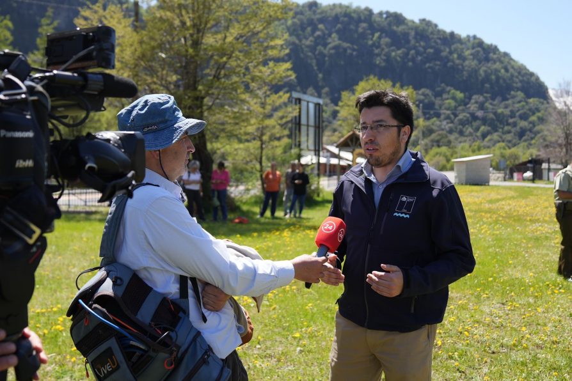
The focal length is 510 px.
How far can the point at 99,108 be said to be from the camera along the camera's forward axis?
1.97m

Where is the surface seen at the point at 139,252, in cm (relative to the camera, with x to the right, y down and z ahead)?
(-68, 29, 237)

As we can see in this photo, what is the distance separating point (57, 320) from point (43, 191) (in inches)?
228

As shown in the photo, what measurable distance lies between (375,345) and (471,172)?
123 feet

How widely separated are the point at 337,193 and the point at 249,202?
814 inches

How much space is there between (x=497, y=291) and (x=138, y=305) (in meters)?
6.87

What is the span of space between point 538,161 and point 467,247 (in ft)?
198

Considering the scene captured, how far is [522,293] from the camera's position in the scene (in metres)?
7.72

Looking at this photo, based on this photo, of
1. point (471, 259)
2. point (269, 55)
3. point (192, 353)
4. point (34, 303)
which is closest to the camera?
point (192, 353)

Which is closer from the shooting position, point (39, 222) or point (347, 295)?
point (39, 222)

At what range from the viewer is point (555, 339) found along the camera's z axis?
226 inches

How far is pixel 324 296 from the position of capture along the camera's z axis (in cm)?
762

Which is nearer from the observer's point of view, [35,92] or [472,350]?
[35,92]

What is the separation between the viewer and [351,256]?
3.39 meters

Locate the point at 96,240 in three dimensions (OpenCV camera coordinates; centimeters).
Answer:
(-501, 131, 1349)

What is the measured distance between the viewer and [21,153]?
1.46 meters

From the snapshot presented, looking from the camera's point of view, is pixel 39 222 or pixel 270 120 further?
pixel 270 120

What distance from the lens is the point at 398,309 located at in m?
3.17

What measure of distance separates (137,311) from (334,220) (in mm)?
1423

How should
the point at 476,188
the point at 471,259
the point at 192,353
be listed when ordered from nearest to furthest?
the point at 192,353 → the point at 471,259 → the point at 476,188

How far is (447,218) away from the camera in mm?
3090

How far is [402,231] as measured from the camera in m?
3.16

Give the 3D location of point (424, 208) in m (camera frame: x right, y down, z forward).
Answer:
(0.85, 0.11, 3.14)
